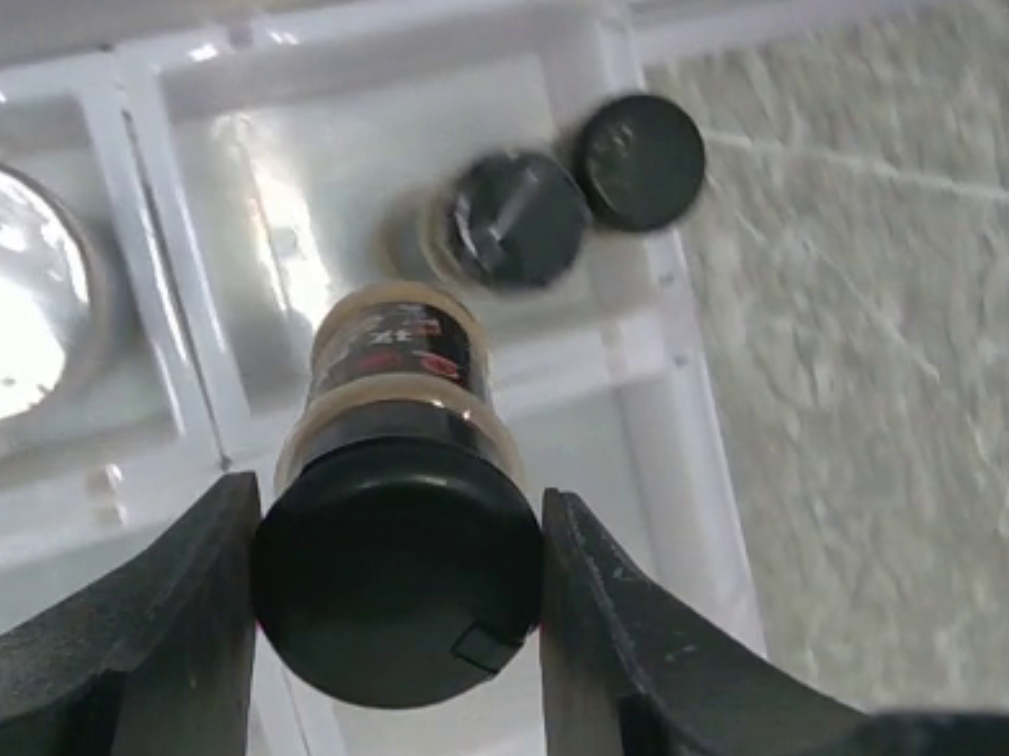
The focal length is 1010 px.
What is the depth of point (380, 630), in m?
0.090
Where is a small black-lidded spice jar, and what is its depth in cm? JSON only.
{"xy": [396, 558], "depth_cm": 11.1}
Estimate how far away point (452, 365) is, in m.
0.183
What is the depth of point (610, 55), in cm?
35.3
